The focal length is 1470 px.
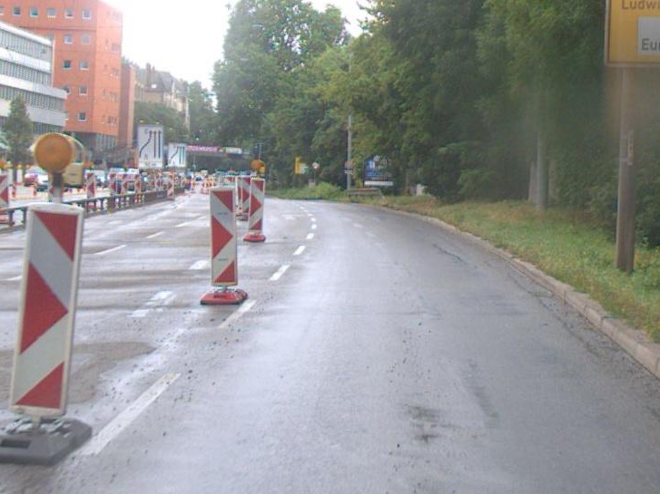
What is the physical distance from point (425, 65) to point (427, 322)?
139ft

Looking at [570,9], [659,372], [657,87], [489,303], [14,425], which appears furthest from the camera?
[570,9]

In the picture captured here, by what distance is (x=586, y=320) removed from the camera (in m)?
14.7

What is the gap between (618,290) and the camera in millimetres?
16234

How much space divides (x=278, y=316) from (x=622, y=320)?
147 inches

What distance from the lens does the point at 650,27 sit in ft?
62.6

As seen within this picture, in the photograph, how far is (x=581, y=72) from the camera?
30.1 meters

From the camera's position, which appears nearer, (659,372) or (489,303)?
(659,372)

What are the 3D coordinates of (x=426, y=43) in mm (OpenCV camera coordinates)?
(3504, -7112, 53418)

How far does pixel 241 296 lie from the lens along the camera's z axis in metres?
16.9

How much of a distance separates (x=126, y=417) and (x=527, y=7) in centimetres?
2882

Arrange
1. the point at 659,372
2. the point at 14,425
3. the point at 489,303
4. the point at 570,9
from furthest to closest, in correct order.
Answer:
the point at 570,9 → the point at 489,303 → the point at 659,372 → the point at 14,425

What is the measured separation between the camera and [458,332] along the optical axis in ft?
45.4

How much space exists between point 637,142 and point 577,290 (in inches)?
539

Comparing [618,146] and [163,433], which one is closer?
[163,433]

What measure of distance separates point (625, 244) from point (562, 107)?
15.7ft

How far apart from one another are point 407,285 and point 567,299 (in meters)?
2.67

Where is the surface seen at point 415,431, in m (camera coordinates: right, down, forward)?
(0.50, 1.02, 8.59)

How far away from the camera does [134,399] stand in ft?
31.8

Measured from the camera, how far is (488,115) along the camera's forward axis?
4649cm

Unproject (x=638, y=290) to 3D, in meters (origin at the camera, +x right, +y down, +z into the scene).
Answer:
(3.35, 0.46, 15.77)

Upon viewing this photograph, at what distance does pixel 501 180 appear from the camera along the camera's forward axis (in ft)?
163
